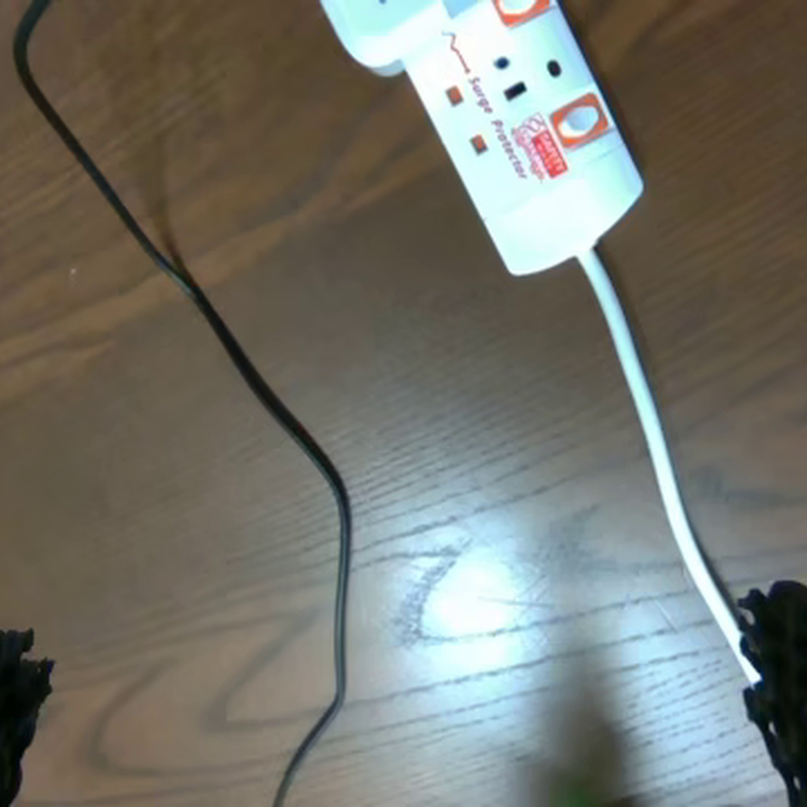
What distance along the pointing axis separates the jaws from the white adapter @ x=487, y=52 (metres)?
About 0.252 m along the axis.
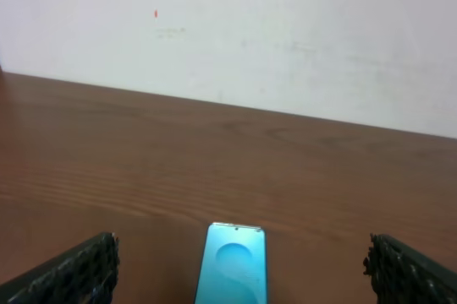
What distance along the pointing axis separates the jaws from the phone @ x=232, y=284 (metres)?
About 0.112 m along the axis.
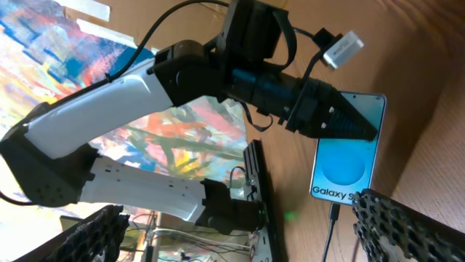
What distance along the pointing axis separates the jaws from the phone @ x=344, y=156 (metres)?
About 0.183 m along the axis.
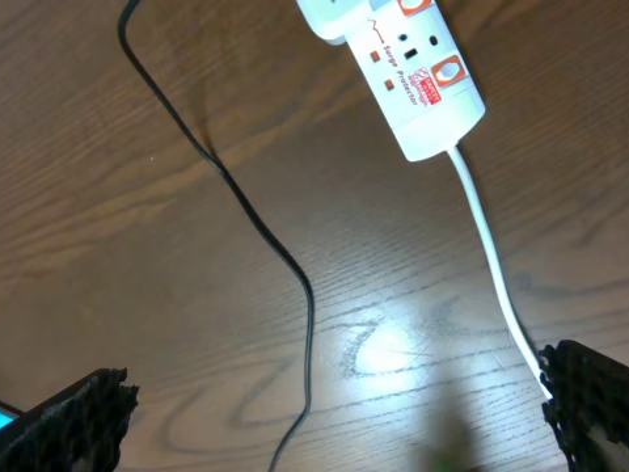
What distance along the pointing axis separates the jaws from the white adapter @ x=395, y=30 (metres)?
About 0.253 m along the axis.
